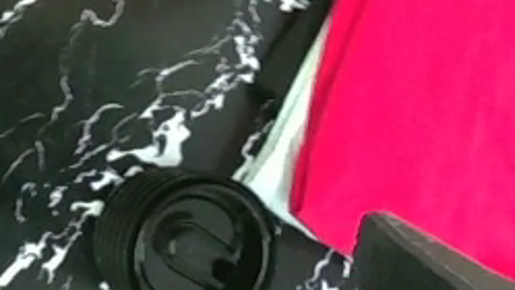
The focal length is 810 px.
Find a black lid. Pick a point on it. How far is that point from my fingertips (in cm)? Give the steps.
Where the fingertips would meet: at (132, 226), depth ≈ 14.9 cm
Black lid: at (183, 241), depth ≈ 45.3 cm
Ahead = object depth − fingertip depth = 45.3 − 14.9 = 30.4 cm
Right of the fingertips ≈ 2.4 cm
Down from the fingertips ≈ 4.8 cm
Straight-line distance = √(ahead² + right² + down²) = √(30.4² + 2.4² + 4.8²) = 30.9 cm
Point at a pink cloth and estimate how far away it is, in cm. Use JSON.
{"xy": [462, 79], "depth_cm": 53.9}
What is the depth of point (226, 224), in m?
0.464
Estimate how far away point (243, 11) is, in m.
0.539
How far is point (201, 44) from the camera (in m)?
0.527
